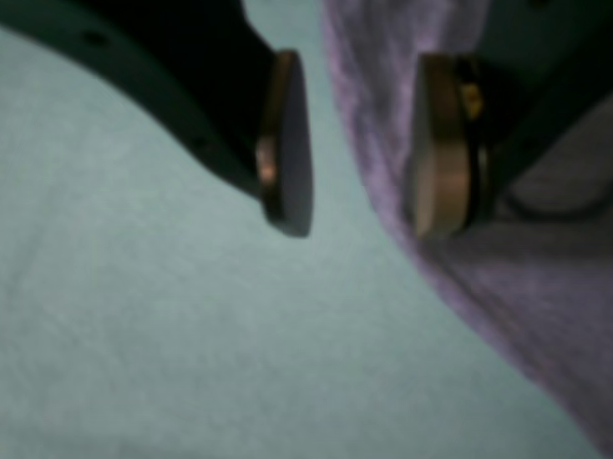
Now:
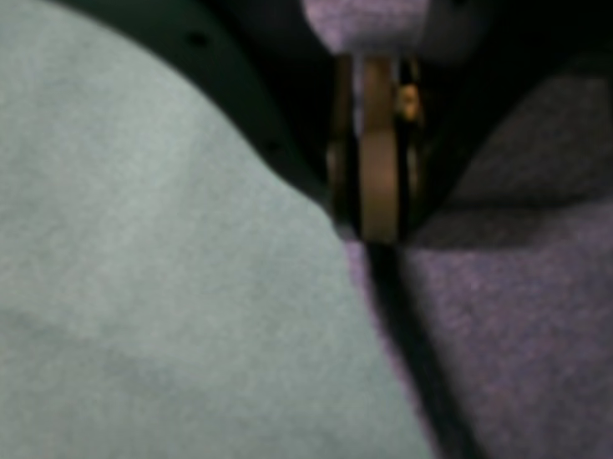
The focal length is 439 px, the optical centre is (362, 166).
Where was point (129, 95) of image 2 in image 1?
[319, 245]
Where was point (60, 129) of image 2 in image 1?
[267, 278]
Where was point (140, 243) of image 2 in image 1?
[355, 366]
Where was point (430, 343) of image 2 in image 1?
[608, 416]
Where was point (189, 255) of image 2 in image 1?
[398, 371]
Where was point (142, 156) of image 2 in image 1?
[340, 293]
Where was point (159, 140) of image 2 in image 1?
[352, 279]
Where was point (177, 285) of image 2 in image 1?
[395, 398]
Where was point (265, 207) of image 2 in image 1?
[449, 323]
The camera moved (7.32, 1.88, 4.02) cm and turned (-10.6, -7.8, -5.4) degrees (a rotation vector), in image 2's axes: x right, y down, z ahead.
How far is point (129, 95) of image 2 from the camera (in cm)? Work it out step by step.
Match in image 1: (319, 245)
Lens distortion: small
Corrected for the turn = (319, 245) rotated by (10.6, 7.8, 5.4) degrees = (376, 161)
Parallax in x = 376 - 129 = 247 px
Pixels from centre = 376 - 362 = 14 px
Depth = (focal length × move right - pixels from centre × move ahead) / parallax = (439 × 7.32 - 14 × 4.02) / 247 = (3213.48 - 56.28) / 247 = 3157.2 / 247 = 12.8 cm
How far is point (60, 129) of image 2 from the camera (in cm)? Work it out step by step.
Match in image 1: (267, 278)
Lens distortion: too large to triangulate
Depth ≈ 13.1 cm
